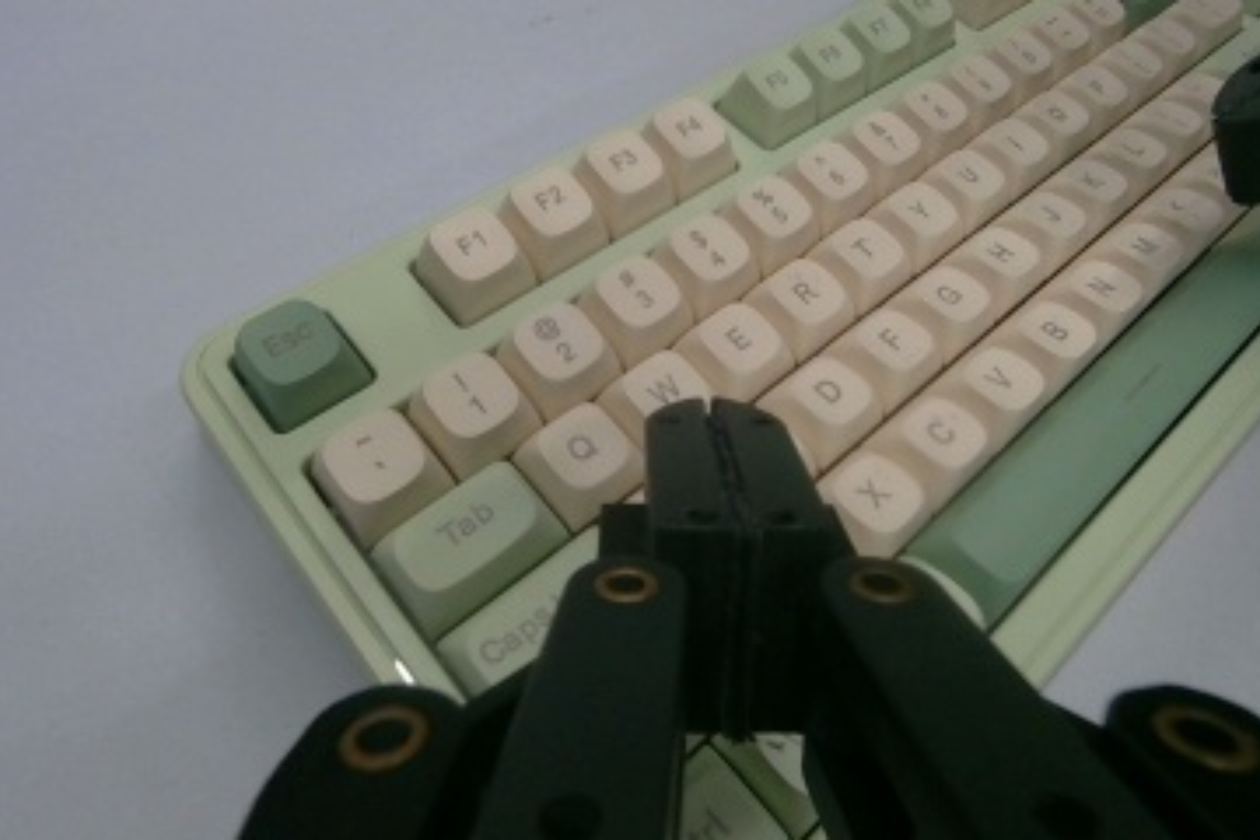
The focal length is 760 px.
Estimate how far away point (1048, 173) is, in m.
0.183
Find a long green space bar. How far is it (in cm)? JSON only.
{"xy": [1020, 512], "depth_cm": 13.1}
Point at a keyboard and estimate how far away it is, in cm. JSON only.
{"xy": [908, 239], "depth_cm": 16.3}
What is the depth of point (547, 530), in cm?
12.3
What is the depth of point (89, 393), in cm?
16.8
